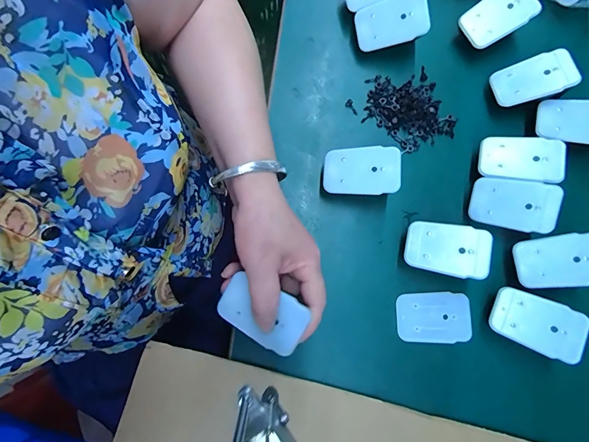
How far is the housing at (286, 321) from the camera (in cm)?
27.0
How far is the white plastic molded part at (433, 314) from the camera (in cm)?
32.0
